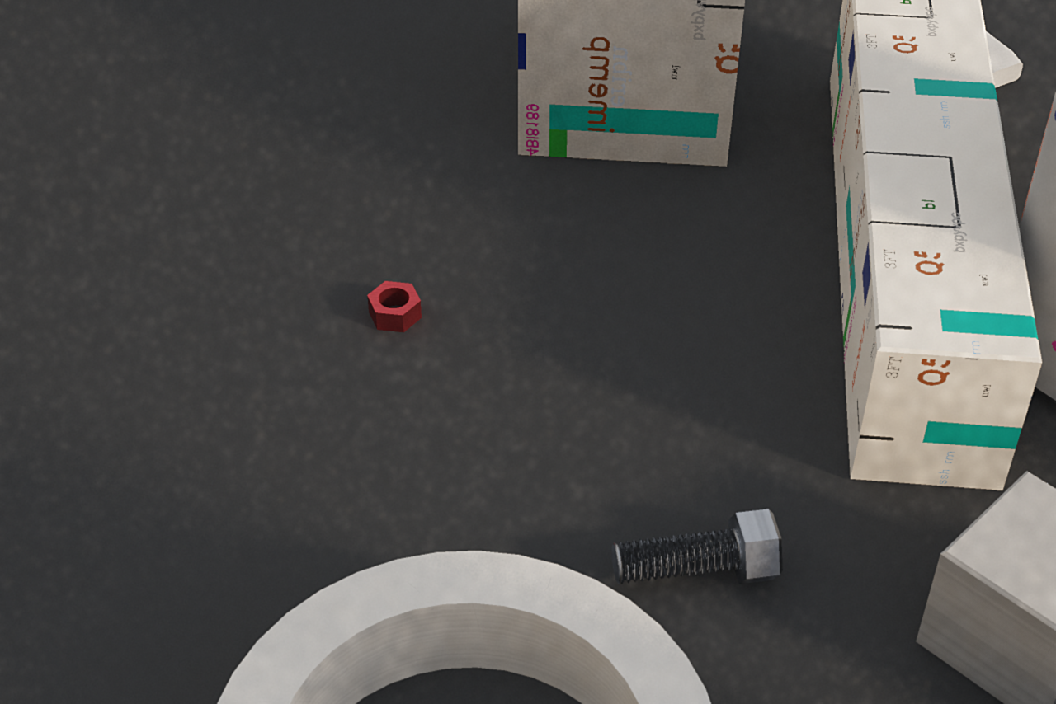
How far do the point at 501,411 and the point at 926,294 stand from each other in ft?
0.37

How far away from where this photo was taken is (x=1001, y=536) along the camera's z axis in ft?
1.20

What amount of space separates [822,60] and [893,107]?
0.10 meters

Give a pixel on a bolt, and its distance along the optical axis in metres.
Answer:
[707,551], 0.391 metres

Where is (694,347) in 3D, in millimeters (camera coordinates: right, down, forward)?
(45, -1, 456)

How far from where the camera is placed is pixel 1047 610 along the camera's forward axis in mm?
352

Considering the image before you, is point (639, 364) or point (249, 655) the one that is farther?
point (639, 364)

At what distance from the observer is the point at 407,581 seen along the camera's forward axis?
36.8cm

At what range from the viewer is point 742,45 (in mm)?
558

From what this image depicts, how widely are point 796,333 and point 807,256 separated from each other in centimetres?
3.2

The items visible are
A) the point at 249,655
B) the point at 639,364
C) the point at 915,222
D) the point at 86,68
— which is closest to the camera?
the point at 249,655

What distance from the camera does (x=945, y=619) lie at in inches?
14.72

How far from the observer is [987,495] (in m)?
0.42

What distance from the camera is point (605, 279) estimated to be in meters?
0.47

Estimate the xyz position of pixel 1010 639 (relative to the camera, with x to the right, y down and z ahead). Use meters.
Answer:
(0.104, 0.062, 0.361)

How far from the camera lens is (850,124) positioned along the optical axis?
475 millimetres

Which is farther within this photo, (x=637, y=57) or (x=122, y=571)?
(x=637, y=57)

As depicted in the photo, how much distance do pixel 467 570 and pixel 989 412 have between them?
5.16 inches

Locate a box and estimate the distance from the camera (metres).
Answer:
(927, 248), 0.414 metres
